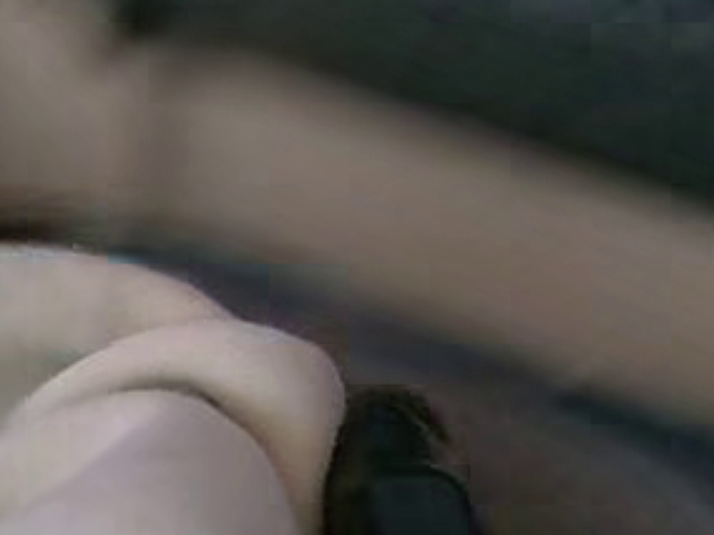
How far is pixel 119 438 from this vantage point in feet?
0.232

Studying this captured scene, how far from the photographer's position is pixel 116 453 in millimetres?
69

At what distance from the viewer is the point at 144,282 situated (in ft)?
0.320

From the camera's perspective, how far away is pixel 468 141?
1.143 feet

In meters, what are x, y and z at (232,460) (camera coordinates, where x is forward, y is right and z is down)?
(0.070, -0.009, 0.014)

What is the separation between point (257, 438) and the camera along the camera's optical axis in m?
0.076

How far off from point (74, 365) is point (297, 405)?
1.9cm

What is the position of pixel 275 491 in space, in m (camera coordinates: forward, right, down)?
(0.070, -0.006, 0.016)

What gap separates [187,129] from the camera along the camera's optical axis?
370 millimetres

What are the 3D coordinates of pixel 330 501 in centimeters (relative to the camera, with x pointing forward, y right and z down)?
(7.3, -0.2, 1.7)

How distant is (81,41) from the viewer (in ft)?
1.192

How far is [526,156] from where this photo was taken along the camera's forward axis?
0.345m

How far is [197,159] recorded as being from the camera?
14.73 inches
